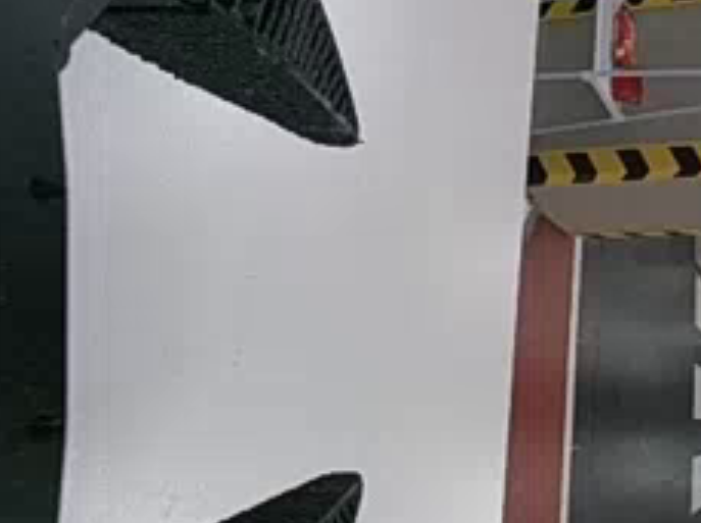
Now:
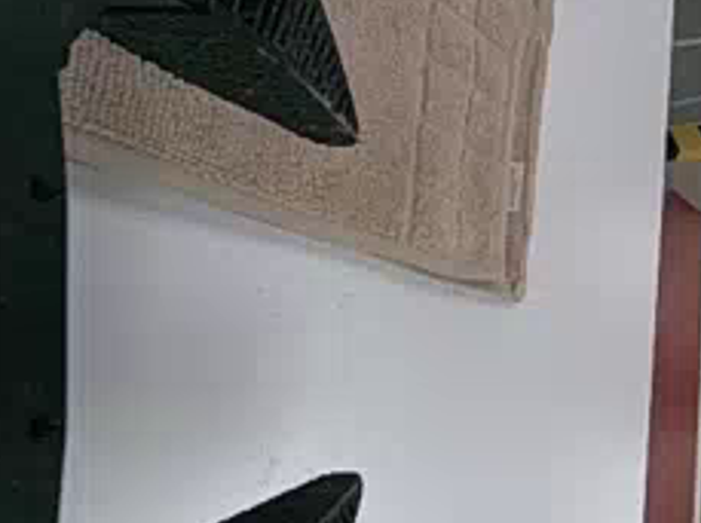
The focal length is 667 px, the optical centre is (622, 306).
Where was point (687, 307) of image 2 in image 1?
[554, 327]
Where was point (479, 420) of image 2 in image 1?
[351, 454]
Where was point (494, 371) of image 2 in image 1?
[365, 410]
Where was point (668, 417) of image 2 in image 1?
[535, 435]
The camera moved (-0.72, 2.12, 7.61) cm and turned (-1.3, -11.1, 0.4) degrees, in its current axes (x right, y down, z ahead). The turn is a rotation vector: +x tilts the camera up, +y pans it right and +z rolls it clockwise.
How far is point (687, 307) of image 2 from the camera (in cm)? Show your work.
Same point in image 1: (554, 327)
Lens distortion: small
Corrected for the turn = (554, 327) rotated by (1.3, 11.1, -0.4) degrees = (684, 312)
Parallax in y = 312 − 307 = 5 px, too small to triangulate
Estimated depth ≈ 290.6 cm
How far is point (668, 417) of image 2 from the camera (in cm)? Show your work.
Same point in image 1: (535, 435)
Lens distortion: small
Corrected for the turn = (535, 435) rotated by (1.3, 11.1, -0.4) degrees = (666, 419)
Parallax in x = 666 − 668 = -2 px, too small to triangulate
Estimated depth ≈ 270.1 cm
